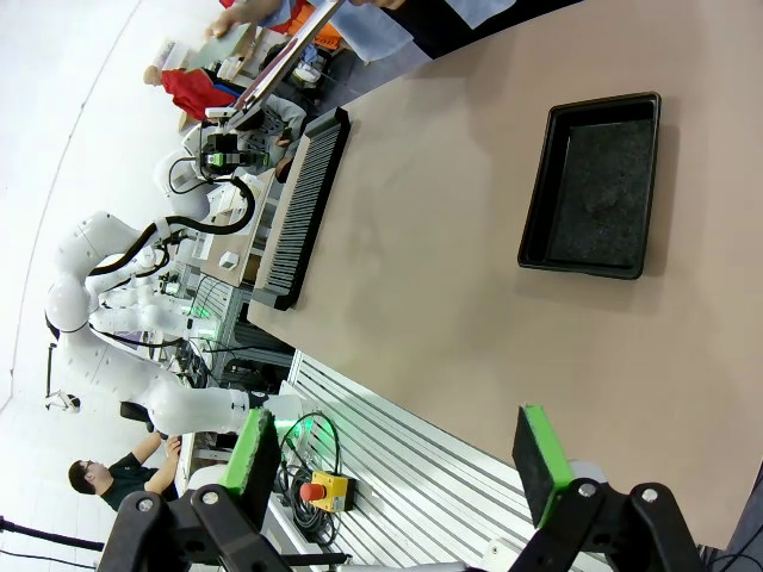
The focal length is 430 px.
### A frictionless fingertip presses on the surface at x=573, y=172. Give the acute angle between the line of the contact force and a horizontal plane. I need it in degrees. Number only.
89

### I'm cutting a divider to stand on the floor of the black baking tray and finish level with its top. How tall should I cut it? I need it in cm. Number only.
1.9

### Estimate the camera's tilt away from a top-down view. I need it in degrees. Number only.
57

